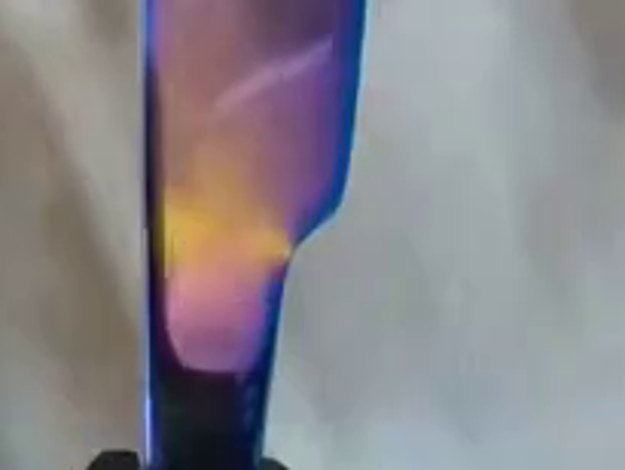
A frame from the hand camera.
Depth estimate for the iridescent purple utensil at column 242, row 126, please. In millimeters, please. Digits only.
95
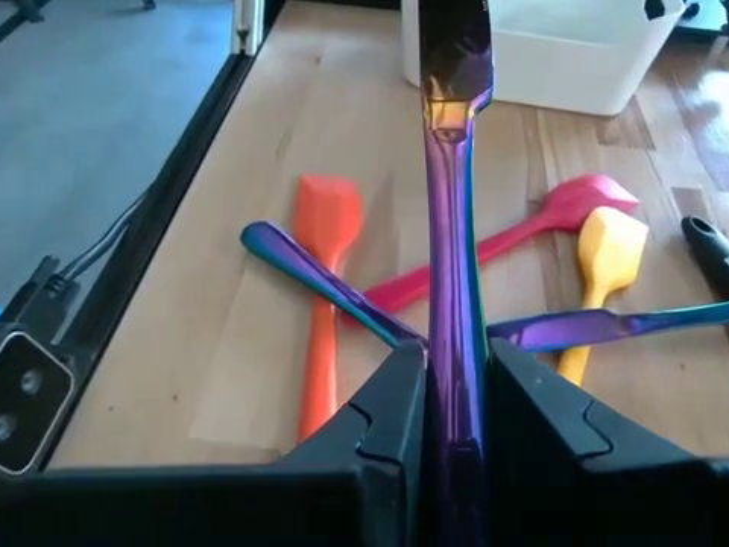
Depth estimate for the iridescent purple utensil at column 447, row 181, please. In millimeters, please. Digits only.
110
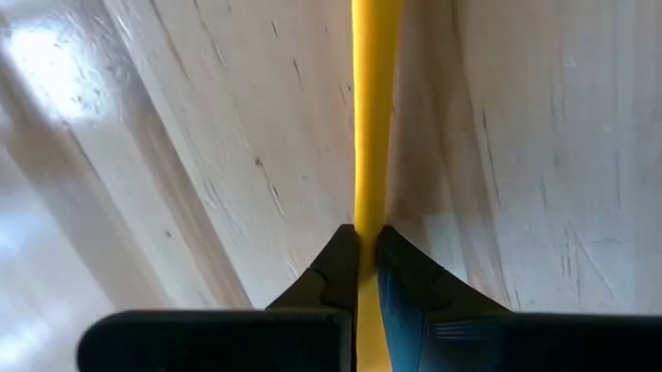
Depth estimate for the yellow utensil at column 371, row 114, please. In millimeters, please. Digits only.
86
